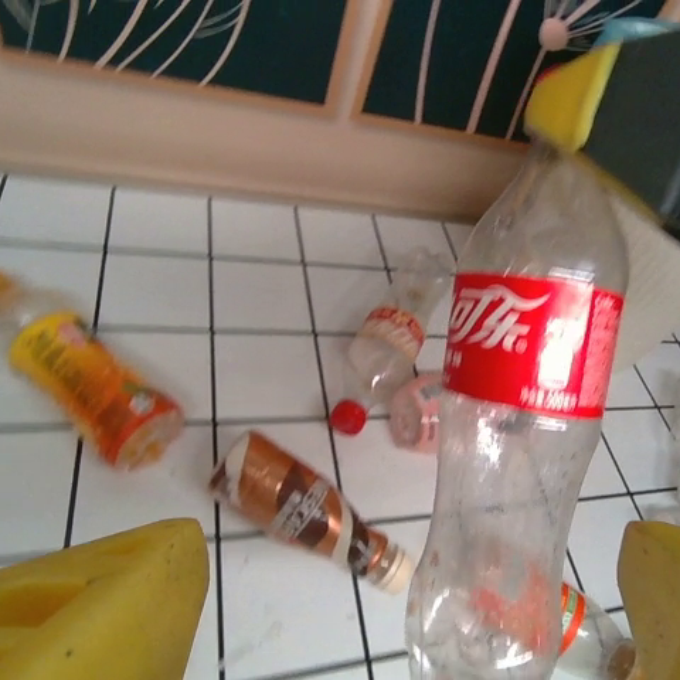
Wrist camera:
Query: Looking at the gripper, is the red label at (531,340) off to its left or its right?
Result: Right
Query: What forward distance along the tool axis separates the fingertips from the red label at (531,340)? Round it.
Result: 10 centimeters
